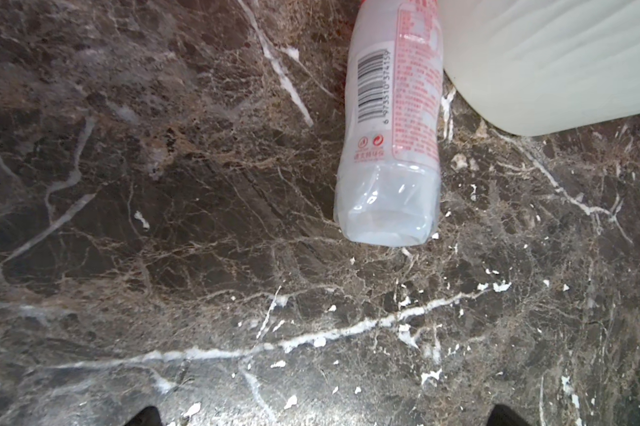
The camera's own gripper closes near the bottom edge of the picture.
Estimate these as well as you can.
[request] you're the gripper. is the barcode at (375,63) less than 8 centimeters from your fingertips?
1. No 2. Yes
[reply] 1
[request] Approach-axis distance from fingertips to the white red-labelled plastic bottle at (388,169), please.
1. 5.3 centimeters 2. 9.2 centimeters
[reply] 2
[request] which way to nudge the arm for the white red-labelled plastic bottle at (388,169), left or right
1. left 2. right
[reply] 2
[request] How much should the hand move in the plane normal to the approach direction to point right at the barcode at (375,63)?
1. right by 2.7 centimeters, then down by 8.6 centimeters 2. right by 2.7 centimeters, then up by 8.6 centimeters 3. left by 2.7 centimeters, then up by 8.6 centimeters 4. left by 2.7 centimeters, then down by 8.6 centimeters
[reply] 2
